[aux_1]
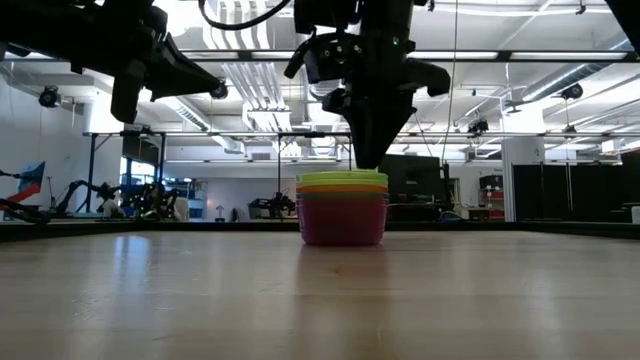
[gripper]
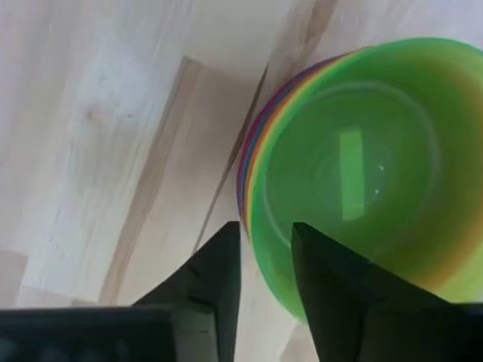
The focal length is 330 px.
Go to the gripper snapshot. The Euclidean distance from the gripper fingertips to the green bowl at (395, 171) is 4 inches.
